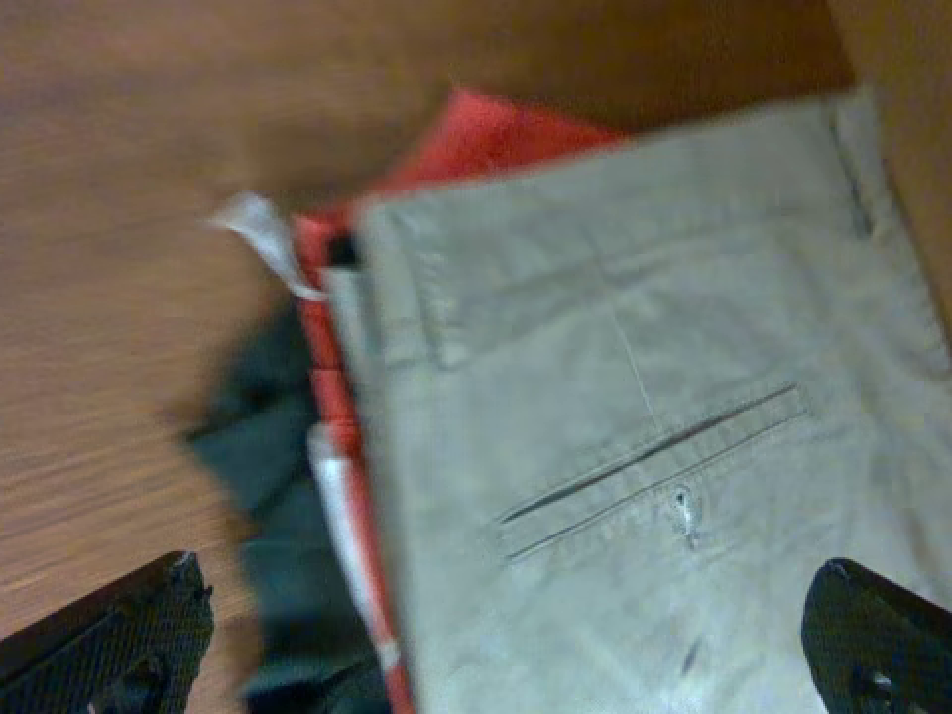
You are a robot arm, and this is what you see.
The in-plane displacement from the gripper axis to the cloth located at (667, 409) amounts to 5.8 cm to the right and 4.4 cm down.
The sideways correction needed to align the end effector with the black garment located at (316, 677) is 6.3 cm to the left.
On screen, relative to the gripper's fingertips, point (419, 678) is lower.
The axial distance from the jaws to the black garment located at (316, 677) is 7.7 cm.
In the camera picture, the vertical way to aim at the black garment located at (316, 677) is down.
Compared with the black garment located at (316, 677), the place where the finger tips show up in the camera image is higher.
